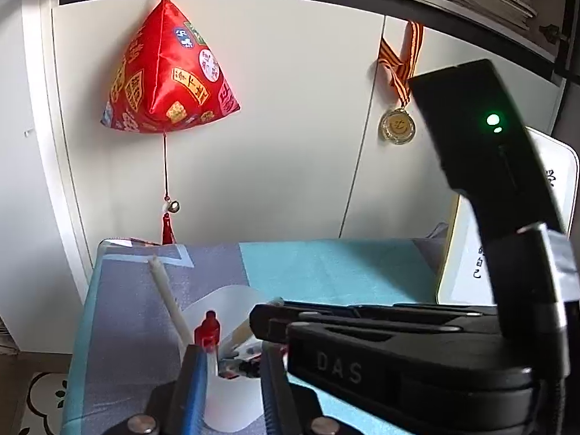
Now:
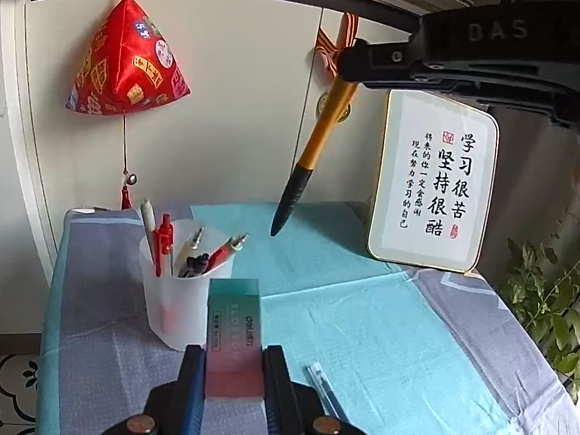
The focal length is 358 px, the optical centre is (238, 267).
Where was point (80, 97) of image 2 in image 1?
[115, 114]
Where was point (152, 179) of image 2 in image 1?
[197, 207]
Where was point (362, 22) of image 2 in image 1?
[427, 32]
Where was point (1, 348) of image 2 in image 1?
[34, 365]
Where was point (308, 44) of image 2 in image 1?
[370, 56]
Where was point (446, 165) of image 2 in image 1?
hidden
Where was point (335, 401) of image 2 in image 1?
out of view
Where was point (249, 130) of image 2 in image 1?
[304, 152]
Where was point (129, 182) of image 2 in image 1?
[171, 209]
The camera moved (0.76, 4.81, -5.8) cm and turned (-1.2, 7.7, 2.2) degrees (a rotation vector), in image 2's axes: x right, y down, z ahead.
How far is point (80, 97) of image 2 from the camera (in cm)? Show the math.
Same point in image 1: (115, 114)
Lens distortion: too large to triangulate
Depth by eye: about 47.6 cm
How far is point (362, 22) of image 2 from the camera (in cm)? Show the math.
Same point in image 1: (427, 32)
Lens distortion: too large to triangulate
Depth by eye: about 54.0 cm
